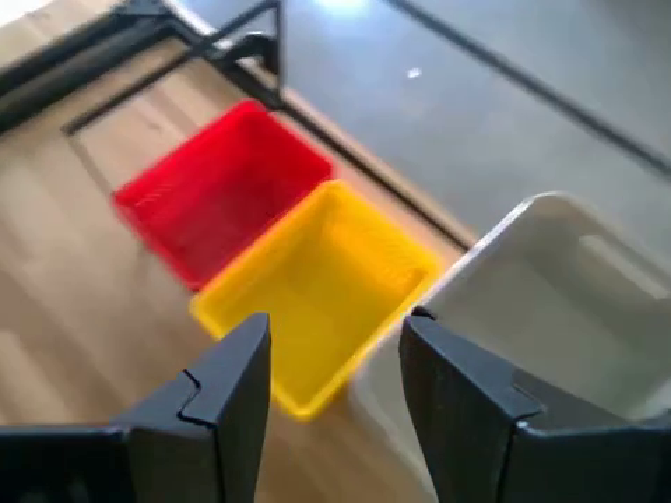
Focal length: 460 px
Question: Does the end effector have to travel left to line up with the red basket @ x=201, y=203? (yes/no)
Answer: yes

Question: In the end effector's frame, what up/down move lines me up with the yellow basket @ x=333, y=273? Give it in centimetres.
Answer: down: 11.9 centimetres

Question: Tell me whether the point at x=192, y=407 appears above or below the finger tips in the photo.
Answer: below

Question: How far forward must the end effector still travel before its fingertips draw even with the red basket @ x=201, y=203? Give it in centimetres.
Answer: 34.8 centimetres

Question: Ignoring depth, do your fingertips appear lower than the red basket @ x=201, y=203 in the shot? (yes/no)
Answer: yes

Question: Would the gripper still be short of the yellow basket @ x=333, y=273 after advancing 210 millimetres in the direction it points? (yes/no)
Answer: yes

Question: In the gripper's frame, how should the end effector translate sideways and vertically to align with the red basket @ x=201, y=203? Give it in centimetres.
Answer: left: 10.5 centimetres; down: 5.7 centimetres

